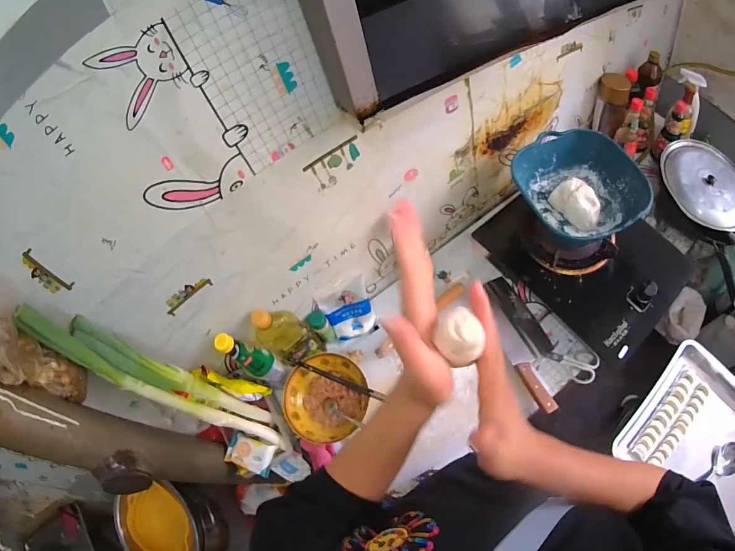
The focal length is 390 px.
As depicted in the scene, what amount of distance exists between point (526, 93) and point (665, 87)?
0.868m

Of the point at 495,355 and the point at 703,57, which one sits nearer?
the point at 495,355

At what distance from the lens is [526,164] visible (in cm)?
73.3

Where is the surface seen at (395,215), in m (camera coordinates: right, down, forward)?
(0.020, -0.043, 0.280)

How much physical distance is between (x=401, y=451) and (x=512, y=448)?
100 mm

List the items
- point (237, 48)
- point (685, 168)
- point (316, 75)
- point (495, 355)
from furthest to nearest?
point (685, 168) → point (316, 75) → point (237, 48) → point (495, 355)

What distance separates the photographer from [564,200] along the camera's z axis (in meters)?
0.684

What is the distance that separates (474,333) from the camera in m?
0.255

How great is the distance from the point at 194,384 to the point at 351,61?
572mm

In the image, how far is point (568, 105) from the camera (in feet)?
2.636

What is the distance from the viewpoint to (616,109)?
83.6cm

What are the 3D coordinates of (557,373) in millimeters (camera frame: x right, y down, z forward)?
(386, 206, 709)

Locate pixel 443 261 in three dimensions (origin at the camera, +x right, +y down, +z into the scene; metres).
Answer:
(0.183, -0.033, 0.921)

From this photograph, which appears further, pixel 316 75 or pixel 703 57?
pixel 703 57

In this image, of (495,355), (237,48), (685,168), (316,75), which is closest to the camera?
(495,355)

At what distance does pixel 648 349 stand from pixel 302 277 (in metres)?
1.404

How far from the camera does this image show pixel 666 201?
75.0cm

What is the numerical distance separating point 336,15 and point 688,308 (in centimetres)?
151.9

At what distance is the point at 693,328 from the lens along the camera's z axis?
1067 millimetres

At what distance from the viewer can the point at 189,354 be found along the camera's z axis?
69.9 centimetres

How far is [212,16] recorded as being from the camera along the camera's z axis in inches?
12.62

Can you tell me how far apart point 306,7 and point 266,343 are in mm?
613
